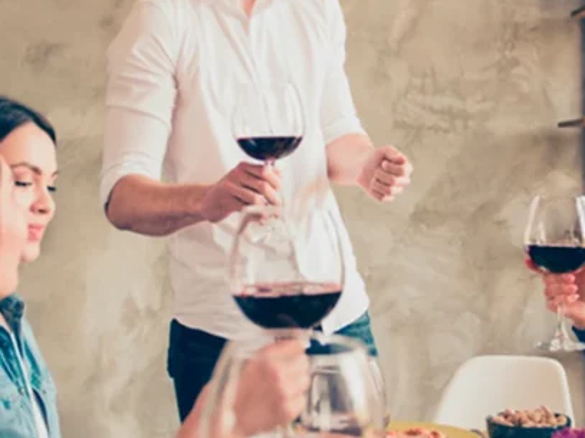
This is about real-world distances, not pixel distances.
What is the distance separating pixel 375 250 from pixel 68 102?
1.20 m

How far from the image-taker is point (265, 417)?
743mm

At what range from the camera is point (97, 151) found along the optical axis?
3.95m

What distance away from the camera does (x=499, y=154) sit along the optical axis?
402 cm

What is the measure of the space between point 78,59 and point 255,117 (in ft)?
7.57

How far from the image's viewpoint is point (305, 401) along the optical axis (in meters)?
0.78

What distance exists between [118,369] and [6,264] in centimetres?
253

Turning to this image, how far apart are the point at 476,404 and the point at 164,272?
5.17ft

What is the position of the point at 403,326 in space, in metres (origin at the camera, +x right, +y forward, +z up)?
(0.41, 4.02, -0.40)

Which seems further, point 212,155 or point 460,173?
point 460,173

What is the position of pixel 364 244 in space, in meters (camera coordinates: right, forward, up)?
(0.26, 4.01, -0.09)

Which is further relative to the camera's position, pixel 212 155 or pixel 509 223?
pixel 509 223

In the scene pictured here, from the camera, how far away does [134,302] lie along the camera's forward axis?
398 cm

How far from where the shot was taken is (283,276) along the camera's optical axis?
123 centimetres

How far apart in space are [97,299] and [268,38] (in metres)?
1.58

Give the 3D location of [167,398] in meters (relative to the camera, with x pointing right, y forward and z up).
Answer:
(-0.44, 3.98, -0.64)

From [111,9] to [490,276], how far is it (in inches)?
65.5

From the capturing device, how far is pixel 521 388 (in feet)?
8.89

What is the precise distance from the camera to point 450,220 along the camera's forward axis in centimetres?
402

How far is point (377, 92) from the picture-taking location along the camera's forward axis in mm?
4016

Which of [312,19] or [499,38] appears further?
[499,38]
